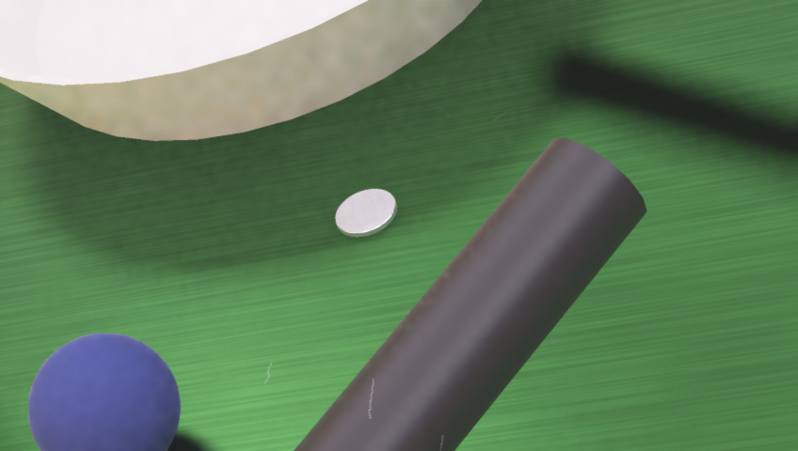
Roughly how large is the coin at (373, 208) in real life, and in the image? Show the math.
True size ~ 1.8 cm
Edge pixels: (337, 227), (393, 199)
Size in pixels = sqrt((393 - 337)**2 + (227 - 199)**2) = 63 px
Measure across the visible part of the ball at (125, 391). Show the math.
True size ~ 3.8 cm
Edge pixels: (30, 391), (178, 391)
Size in pixels = 178 - 30 = 148 px
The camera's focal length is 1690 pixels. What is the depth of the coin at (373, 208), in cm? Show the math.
Depth = focal length * true size / size in pixels = 1690 * 1.8 / 63 = 48.3 cm
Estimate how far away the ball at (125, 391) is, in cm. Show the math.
Depth = focal length * true size / size in pixels = 1690 * 3.8 / 148 = 43.4 cm
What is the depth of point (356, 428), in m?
0.284
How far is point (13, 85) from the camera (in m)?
0.547
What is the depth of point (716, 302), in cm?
43.7
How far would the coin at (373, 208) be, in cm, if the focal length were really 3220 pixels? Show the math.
Depth = focal length * true size / size in pixels = 3220 * 1.8 / 63 = 92.0 cm
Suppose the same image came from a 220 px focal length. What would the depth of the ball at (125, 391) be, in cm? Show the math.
Depth = focal length * true size / size in pixels = 220 * 3.8 / 148 = 5.6 cm
